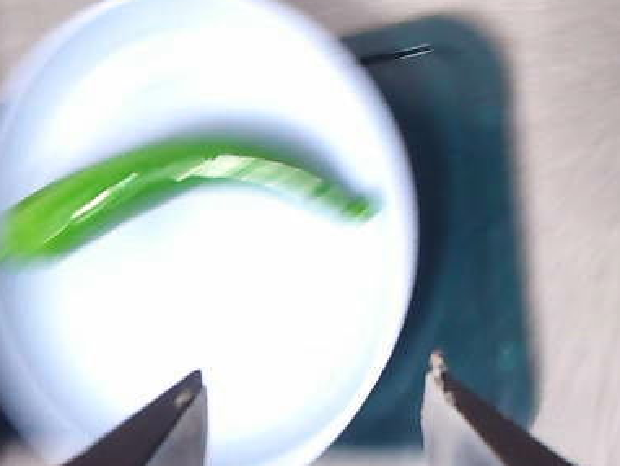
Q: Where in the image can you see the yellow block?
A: I don't see a yellow block.
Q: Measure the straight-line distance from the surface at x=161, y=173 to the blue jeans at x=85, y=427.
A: I'd need a view that shows the blue jeans, and this one doesn't.
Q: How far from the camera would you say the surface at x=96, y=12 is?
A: 305 mm
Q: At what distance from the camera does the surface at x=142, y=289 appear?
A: 314 mm
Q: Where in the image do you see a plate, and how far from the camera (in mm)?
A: x=319, y=398, 272 mm
